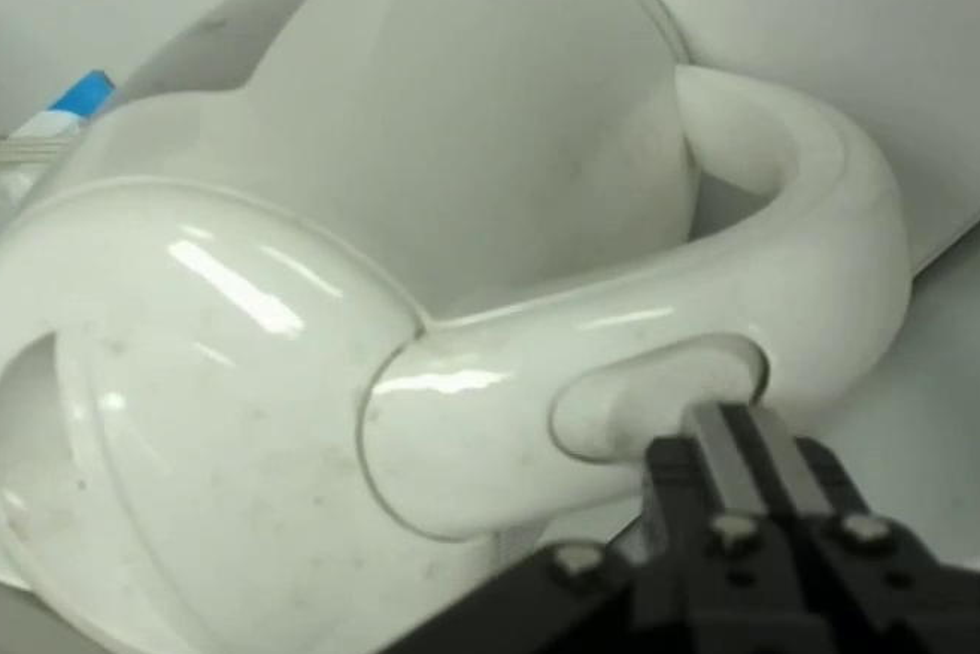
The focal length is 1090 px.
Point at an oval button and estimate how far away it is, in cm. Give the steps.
Position in the image: (625, 405)
Edge pixels: (556, 444), (755, 344)
Size in pixels = sqrt((755 - 556)^2 + (444 - 344)^2) = 223 px
True size: about 3.7 cm
Distance from the camera = focal length * true size / size in pixels = 1090 * 3.7 / 223 = 18.1 cm
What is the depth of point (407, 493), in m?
0.186
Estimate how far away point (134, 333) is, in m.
0.184
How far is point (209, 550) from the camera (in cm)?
19.4
